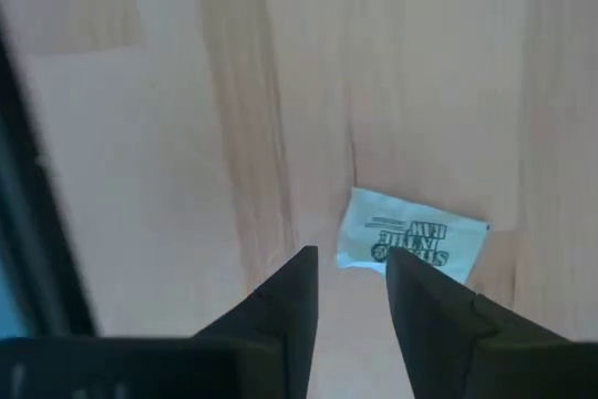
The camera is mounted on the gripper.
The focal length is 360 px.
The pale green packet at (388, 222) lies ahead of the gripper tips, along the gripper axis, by 0.03 metres.
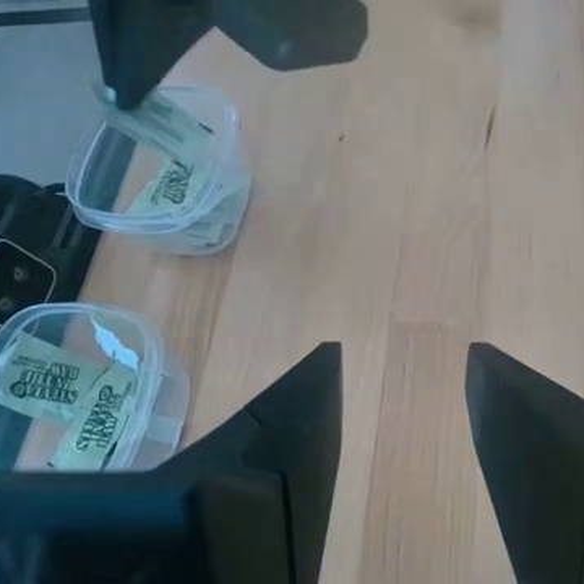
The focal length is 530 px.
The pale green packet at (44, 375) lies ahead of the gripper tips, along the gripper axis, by 0.12 metres.
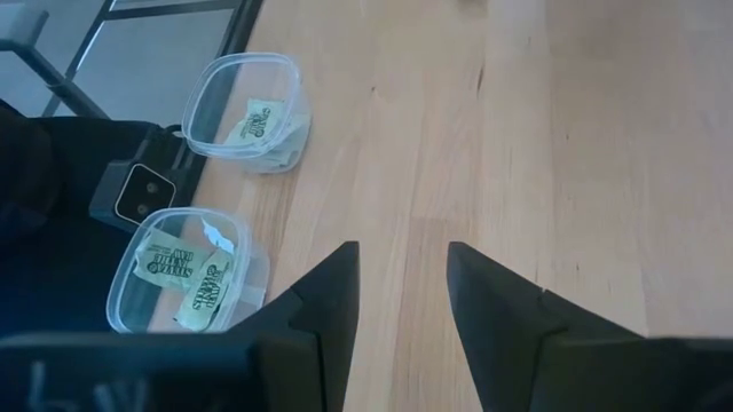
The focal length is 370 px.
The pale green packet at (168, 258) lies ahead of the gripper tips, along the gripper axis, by 0.12 metres.
